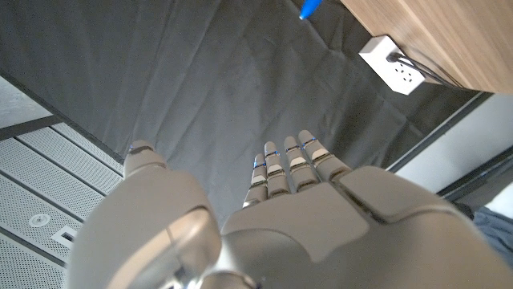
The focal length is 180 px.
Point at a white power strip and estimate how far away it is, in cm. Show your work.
Position in the image: (393, 64)
Endpoints: (369, 40), (413, 89)
Size in pixels = sqrt((413 - 369)^2 + (89 - 40)^2) = 66 px
Real size ≈ 15.2 cm
Distance = focal length * real size / size in pixels = 180 * 15.2 / 66 = 41.5 cm
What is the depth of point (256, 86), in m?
0.536
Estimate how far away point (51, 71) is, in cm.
64.2
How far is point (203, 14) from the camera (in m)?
0.486
